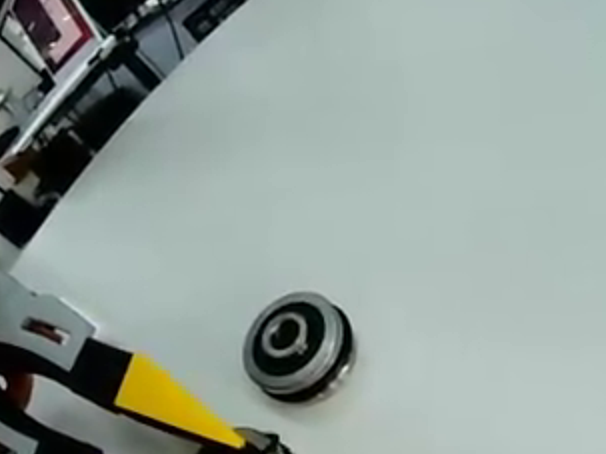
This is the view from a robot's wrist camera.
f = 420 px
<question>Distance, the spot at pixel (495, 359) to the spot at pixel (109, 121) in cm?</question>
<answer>They're about 276.8 centimetres apart.</answer>
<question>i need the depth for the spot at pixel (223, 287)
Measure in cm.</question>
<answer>It's about 22.3 centimetres away.</answer>
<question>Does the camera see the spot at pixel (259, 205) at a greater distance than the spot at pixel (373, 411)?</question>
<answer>Yes</answer>
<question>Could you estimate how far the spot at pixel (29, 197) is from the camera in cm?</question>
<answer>325.2 centimetres from the camera.</answer>
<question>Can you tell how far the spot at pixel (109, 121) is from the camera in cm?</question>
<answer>Roughly 246.3 centimetres.</answer>
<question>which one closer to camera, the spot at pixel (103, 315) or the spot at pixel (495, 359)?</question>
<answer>The spot at pixel (495, 359) is nearer.</answer>
